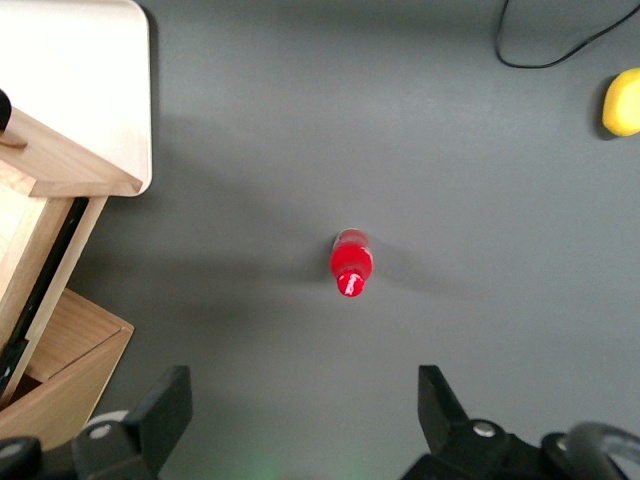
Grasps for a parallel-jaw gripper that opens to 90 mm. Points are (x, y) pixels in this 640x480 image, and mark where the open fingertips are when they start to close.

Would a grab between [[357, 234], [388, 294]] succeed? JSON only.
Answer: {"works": false, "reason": "slips"}

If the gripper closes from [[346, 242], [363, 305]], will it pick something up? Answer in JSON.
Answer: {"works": true}

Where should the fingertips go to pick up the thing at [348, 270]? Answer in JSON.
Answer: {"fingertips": [[319, 260], [384, 282]]}

